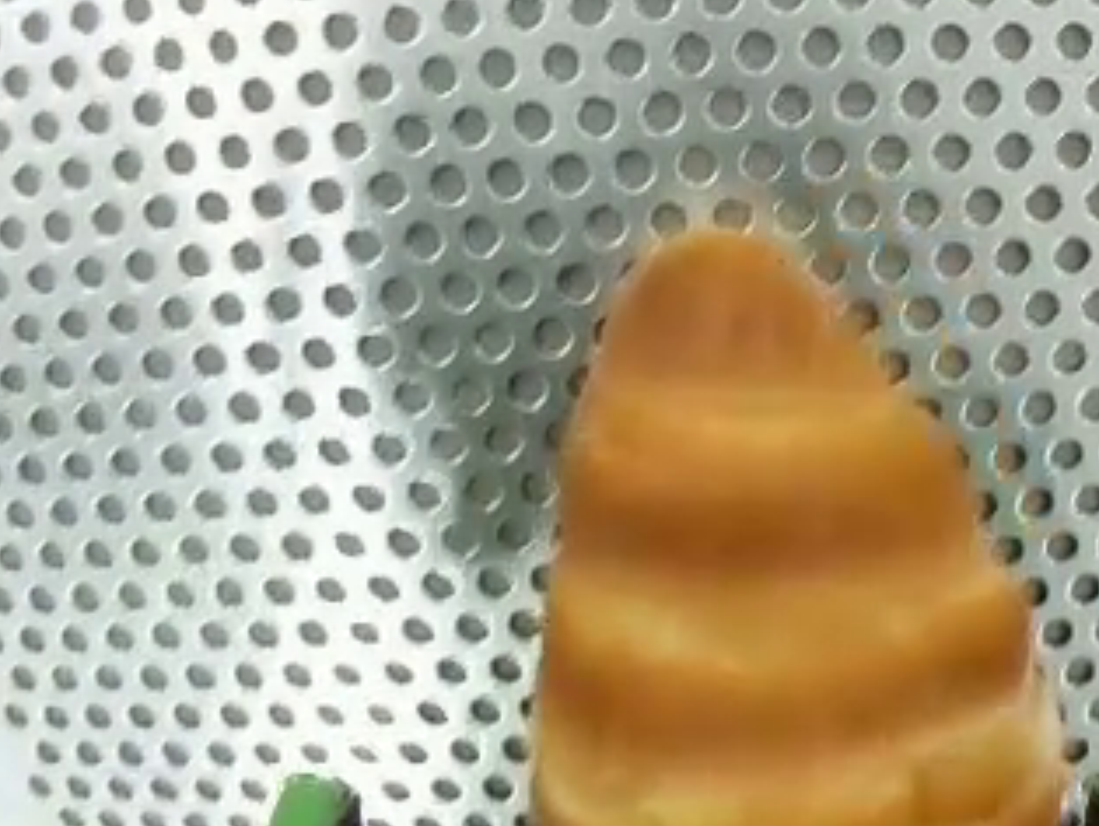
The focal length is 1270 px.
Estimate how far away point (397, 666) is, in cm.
18.2
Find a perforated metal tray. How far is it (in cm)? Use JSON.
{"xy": [57, 288], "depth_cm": 16.0}
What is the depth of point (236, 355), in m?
0.163
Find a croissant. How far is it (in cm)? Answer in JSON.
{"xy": [796, 677], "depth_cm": 13.6}
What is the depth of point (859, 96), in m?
0.156
